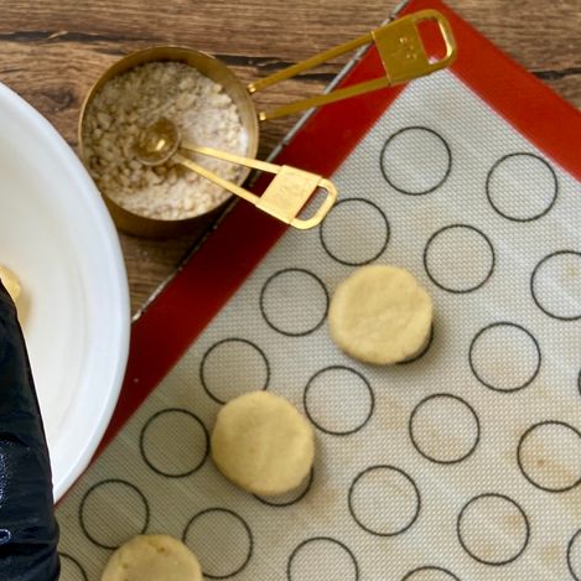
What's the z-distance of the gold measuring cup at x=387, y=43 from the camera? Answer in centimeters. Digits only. 57.5
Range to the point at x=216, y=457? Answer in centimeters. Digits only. 61.4
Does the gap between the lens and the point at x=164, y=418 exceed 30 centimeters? yes
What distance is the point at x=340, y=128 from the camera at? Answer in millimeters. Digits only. 626
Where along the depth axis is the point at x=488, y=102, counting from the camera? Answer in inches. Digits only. 24.6
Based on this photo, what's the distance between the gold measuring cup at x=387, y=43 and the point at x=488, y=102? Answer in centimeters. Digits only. 7.9
